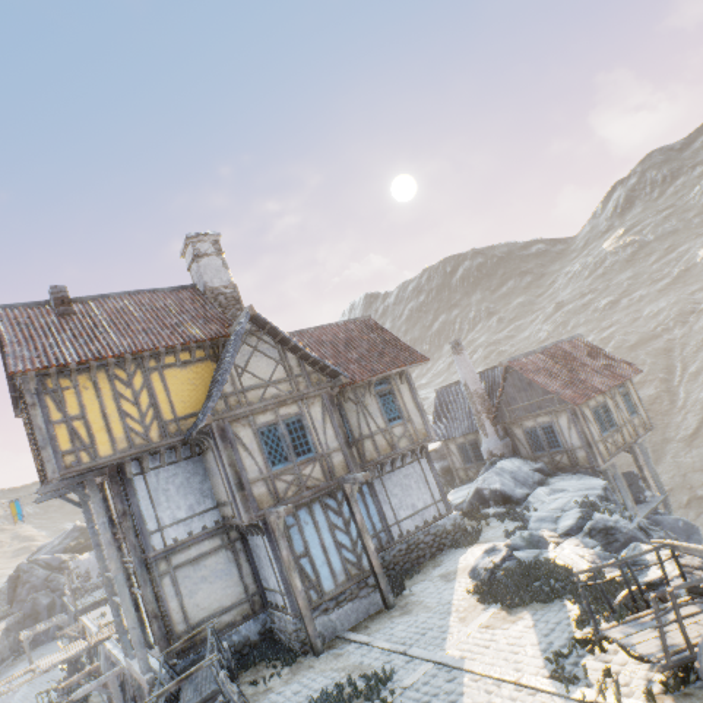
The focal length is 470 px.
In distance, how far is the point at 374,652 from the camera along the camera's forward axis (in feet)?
37.2

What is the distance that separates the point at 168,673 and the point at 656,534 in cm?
1490

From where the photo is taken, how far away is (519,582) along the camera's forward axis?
11.8 meters

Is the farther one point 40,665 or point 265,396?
point 40,665

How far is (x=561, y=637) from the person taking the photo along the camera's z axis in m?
9.42

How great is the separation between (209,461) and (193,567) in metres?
3.23

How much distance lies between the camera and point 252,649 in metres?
13.5

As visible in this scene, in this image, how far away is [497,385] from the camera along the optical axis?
27.2 meters

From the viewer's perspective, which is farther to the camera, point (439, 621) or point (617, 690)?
point (439, 621)

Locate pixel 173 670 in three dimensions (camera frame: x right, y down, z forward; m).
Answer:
(-4.77, 8.51, 11.63)

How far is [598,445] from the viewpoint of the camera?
72.6 feet

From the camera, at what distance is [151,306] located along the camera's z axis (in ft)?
54.3

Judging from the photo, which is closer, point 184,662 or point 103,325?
point 184,662

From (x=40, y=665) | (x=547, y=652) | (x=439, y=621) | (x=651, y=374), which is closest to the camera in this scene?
(x=547, y=652)

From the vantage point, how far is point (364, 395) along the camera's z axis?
1754cm

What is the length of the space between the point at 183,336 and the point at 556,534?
532 inches

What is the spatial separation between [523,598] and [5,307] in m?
17.3

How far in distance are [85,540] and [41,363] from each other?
53714mm

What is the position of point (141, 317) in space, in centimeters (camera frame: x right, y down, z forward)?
(-733, -110, 1580)

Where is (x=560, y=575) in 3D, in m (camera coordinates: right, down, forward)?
(5.12, 5.59, 11.61)

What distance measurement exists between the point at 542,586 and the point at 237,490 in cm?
833

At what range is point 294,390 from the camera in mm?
14851

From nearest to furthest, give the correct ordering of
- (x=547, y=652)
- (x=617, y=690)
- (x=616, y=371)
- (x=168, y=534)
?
(x=617, y=690) → (x=547, y=652) → (x=168, y=534) → (x=616, y=371)
